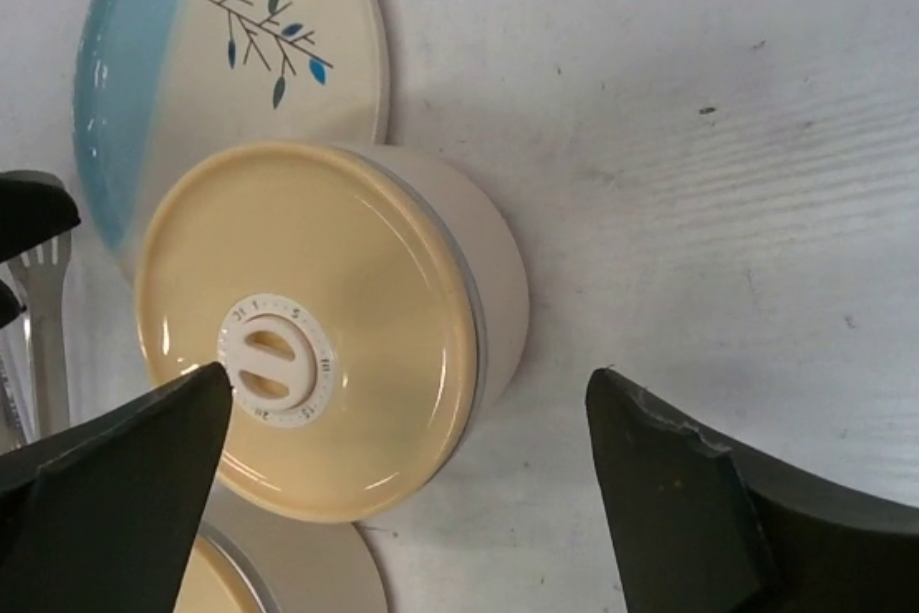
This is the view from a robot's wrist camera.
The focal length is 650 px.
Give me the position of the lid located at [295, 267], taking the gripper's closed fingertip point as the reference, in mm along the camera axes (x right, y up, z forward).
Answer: (-34, 29, 38)
